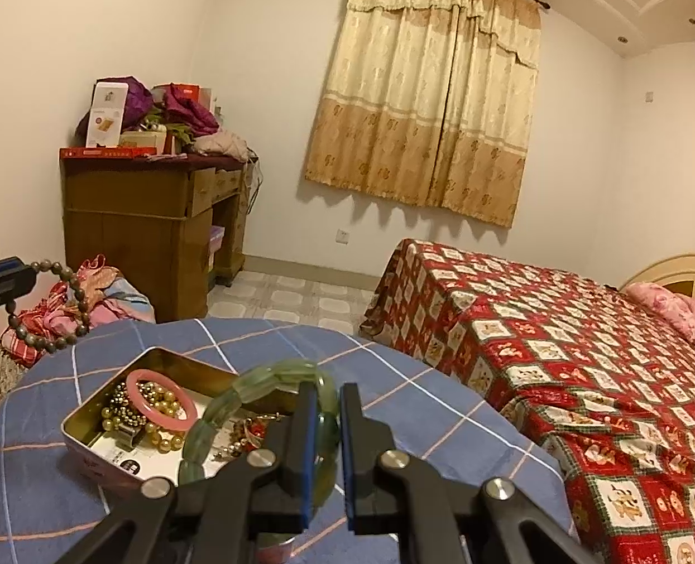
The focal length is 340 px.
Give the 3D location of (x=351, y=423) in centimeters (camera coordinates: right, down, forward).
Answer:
(0.1, 4.0, 9.1)

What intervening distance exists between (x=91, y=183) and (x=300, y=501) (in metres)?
1.41

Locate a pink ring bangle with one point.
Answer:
(162, 392)

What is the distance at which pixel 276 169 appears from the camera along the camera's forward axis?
2.18 metres

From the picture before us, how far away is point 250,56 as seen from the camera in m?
1.88

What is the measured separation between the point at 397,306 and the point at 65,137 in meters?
1.55

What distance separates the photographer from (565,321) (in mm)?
856

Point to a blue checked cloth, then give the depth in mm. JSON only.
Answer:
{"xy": [446, 417], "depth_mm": 369}

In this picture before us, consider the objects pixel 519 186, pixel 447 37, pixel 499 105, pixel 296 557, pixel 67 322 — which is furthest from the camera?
pixel 519 186

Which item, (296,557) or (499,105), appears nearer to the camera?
(296,557)

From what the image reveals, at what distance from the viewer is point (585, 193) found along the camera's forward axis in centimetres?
229.5

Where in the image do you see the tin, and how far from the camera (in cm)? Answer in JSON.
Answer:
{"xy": [78, 417], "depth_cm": 20.2}

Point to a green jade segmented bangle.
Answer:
(245,400)

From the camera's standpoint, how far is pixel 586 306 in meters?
1.09

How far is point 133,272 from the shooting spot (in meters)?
1.14

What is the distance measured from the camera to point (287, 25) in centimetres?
181.9

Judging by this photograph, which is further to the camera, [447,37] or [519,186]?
[519,186]

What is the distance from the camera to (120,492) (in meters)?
0.18

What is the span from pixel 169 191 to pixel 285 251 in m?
1.36

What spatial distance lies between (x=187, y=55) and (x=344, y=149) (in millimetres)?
1272

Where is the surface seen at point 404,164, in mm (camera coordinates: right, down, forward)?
(379, -772, 2144)
